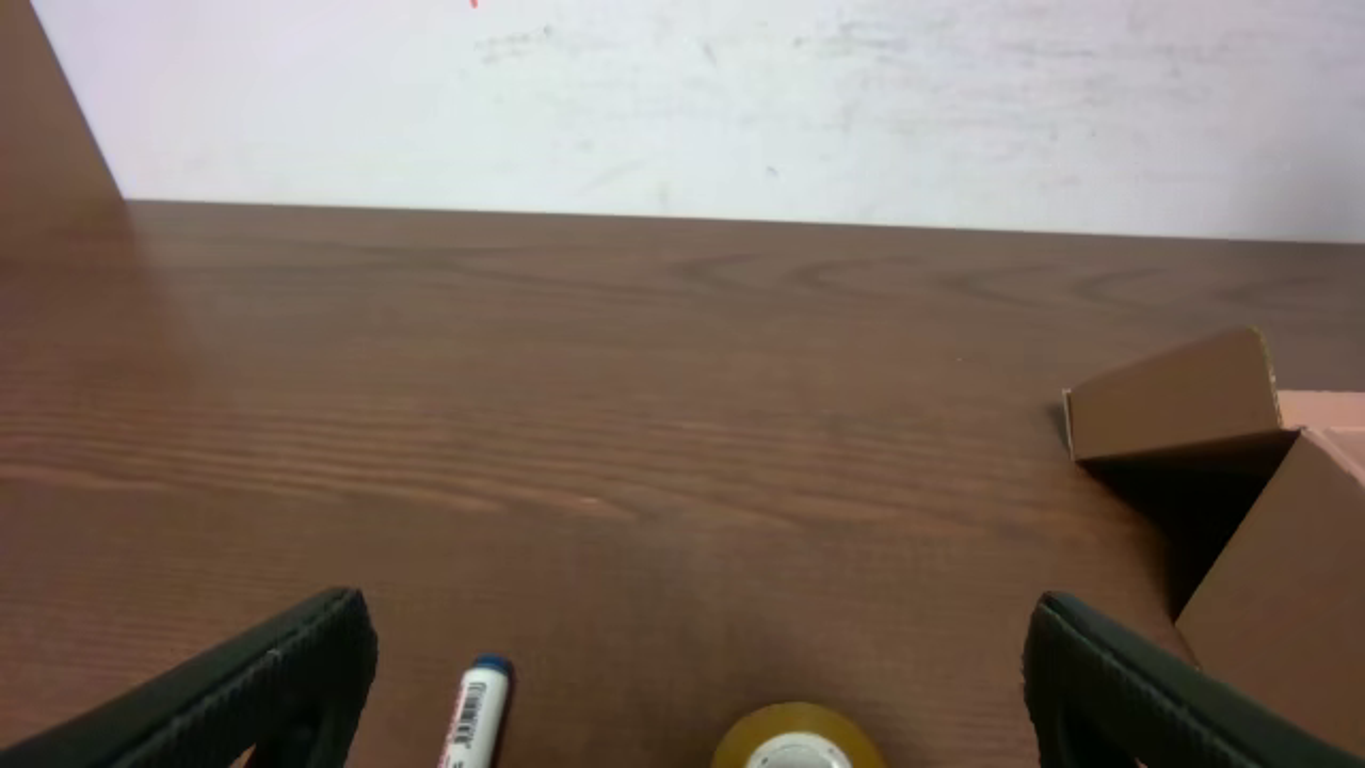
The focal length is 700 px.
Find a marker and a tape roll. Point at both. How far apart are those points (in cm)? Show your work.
Marker: pixel (476, 722), depth ≈ 22.0 cm
Tape roll: pixel (798, 734), depth ≈ 21.4 cm
Offset across the image ≈ 10.2 cm
Depth offset = 22.0 - 21.4 = 0.6 cm
Distance = √(offset across the image² + depth offset²) = √(10.2² + 0.6²) = 10.2 cm
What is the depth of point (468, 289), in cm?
48.9
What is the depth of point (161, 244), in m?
0.549
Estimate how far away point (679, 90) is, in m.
0.507
